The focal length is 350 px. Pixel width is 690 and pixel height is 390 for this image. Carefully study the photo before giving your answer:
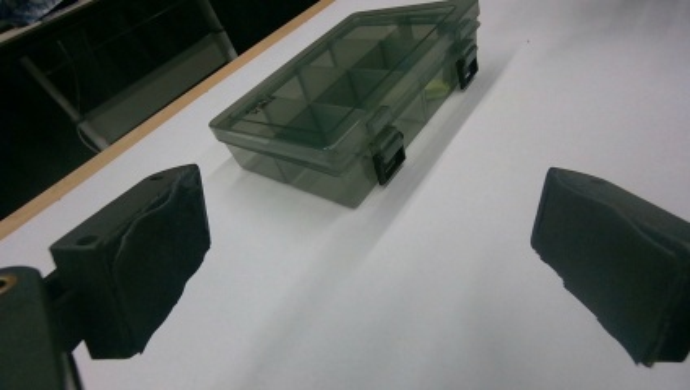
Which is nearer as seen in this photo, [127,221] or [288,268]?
[127,221]

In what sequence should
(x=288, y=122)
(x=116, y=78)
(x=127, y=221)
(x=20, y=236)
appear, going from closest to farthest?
(x=127, y=221)
(x=288, y=122)
(x=20, y=236)
(x=116, y=78)

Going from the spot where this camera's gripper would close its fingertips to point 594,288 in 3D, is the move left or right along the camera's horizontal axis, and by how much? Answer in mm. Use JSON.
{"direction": "right", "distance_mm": 43}

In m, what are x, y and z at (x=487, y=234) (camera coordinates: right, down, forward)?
(0.076, 0.021, 0.186)

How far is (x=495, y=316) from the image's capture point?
15.6cm

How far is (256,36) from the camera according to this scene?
218.9 cm

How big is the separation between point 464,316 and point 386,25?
27.1 centimetres

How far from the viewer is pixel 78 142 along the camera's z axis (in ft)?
5.373

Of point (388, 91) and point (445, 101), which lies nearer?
point (388, 91)

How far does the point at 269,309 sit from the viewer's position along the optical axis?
0.192m

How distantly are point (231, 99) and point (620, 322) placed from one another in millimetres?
408

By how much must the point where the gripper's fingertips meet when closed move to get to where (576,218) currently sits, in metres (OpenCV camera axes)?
(0.041, -0.001, -0.035)

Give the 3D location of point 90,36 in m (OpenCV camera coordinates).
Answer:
(-1.115, -0.697, 1.539)

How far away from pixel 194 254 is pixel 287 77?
251 mm

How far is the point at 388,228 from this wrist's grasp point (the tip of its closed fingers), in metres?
0.098

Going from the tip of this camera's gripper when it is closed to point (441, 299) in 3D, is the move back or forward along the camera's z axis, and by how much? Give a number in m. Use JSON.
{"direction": "forward", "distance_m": 0.055}

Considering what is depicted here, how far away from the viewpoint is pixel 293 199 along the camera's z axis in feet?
0.828

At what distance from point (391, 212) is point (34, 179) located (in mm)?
2091

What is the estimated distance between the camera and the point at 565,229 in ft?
0.265

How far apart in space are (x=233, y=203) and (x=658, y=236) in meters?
0.250

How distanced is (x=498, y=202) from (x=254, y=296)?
0.488 ft

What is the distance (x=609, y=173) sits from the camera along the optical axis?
0.191 meters

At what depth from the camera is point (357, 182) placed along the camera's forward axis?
21.9cm

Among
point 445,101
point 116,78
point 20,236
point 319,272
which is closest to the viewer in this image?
point 319,272

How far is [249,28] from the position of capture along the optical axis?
213.7cm

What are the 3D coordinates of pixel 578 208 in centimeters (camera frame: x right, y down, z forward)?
(5.2, 0.3, 7.7)

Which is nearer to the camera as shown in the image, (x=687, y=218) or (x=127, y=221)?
(x=127, y=221)
